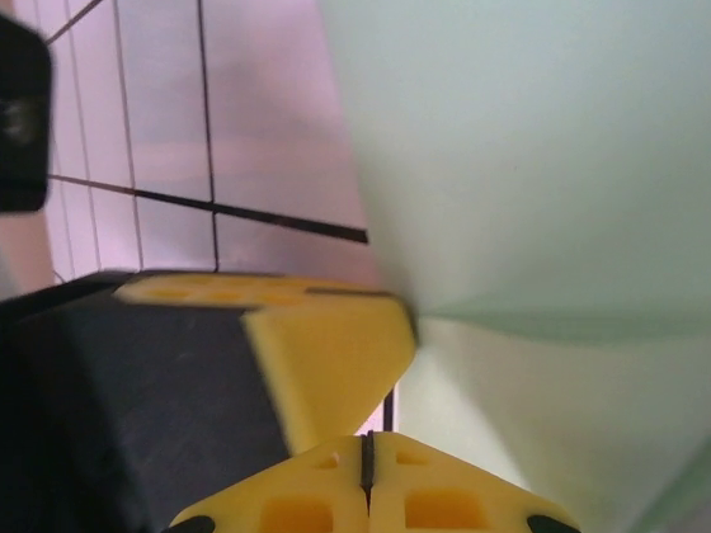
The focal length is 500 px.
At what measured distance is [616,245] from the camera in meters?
0.08

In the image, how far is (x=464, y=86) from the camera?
9.9cm

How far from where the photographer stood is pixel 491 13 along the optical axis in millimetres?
92

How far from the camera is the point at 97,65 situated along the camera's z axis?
0.29 m

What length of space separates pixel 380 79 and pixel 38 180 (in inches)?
3.33

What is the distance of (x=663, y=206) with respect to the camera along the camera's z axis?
0.244 ft

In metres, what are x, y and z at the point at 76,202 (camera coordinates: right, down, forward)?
(-0.213, -0.049, 0.383)

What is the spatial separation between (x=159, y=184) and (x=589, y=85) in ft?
0.67

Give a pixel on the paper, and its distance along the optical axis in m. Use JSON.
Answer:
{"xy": [561, 159], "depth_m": 0.086}

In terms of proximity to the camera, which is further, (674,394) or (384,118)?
(384,118)

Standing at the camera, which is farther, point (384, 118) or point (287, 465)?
point (384, 118)

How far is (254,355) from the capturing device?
0.09 meters

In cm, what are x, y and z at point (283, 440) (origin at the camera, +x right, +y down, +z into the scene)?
(-1.3, 3.3, 9.3)

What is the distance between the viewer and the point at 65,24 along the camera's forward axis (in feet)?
1.09

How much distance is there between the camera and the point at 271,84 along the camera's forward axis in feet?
0.50

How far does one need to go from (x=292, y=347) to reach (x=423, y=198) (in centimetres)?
4.4

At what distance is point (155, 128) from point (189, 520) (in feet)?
0.68

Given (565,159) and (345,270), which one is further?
(345,270)
